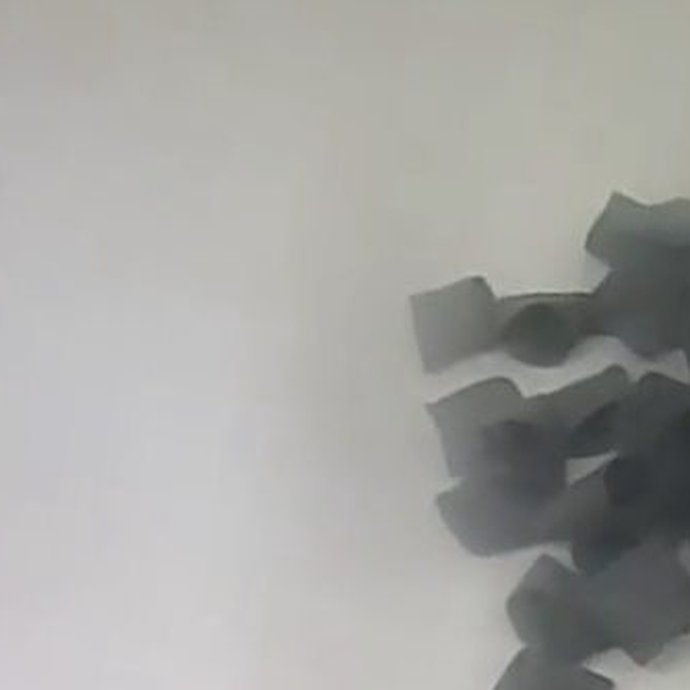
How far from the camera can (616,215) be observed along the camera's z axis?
594 millimetres

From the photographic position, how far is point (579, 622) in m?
0.474

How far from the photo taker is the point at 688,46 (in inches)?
26.88

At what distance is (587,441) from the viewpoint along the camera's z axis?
0.513m

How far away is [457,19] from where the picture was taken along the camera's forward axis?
738mm

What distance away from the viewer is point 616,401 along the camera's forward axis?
1.685 ft

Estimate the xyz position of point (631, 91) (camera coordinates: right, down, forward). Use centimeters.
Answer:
(13.9, -12.1, 66.6)

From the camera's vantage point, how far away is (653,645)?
46.4 cm

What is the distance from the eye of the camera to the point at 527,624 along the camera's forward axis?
0.480m

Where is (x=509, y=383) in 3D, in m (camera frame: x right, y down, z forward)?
(0.067, 0.016, 0.546)

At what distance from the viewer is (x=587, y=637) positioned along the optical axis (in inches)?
18.48

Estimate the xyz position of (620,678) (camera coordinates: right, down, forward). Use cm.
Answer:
(9.7, 11.7, 45.8)
